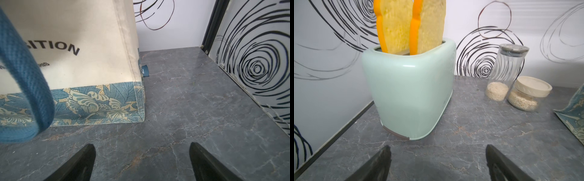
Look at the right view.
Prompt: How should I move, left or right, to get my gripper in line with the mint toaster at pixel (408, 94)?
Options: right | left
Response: left

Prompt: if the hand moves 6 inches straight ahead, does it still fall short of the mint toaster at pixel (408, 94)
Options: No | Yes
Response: No

